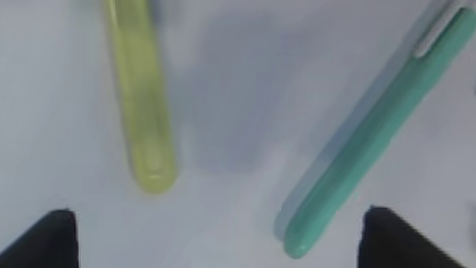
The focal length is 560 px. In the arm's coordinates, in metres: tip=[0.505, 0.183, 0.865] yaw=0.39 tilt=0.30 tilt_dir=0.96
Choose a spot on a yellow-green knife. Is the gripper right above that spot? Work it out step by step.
Yellow-green knife: pixel (129, 40)
Going straight down, the gripper lands at: (156, 141)
Offset right in the image ≈ -0.009 m
Offset up in the image ≈ 0.037 m
Image right, in the arm's axes = (cos(yaw), sin(yaw)) = (cos(0.39), sin(0.39)) = (0.925, 0.380)
Image up, in the arm's axes = (-sin(yaw), cos(yaw)) = (-0.380, 0.925)
Move = offset right × image right + offset up × image up = -0.009 × (0.925, 0.380) + 0.037 × (-0.380, 0.925) = (-0.022, 0.031) m
Target = tip + move = (0.505, 0.183) + (-0.022, 0.031) = (0.483, 0.214) m
Distance to move = √((-0.022)² + 0.031²) = 0.038 m
Lined up (within 0.02 m)? 0.038 ≥ 0.02, so no
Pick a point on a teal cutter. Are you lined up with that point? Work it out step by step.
Teal cutter: pixel (380, 131)
Going straight down, the gripper lands at: (156, 141)
Offset right in the image ≈ 0.087 m
Offset up in the image ≈ 0.000 m
Image right, in the arm's axes = (cos(yaw), sin(yaw)) = (cos(0.39), sin(0.39)) = (0.925, 0.380)
Image up, in the arm's axes = (-sin(yaw), cos(yaw)) = (-0.380, 0.925)
Move = offset right × image right + offset up × image up = 0.087 × (0.925, 0.380) + 0.000 × (-0.380, 0.925) = (0.080, 0.033) m
Target = tip + move = (0.505, 0.183) + (0.080, 0.033) = (0.585, 0.216) m
Distance to move = √(0.080² + 0.033²) = 0.087 m
Lined up (within 0.02 m)? 0.087 ≥ 0.02, so no
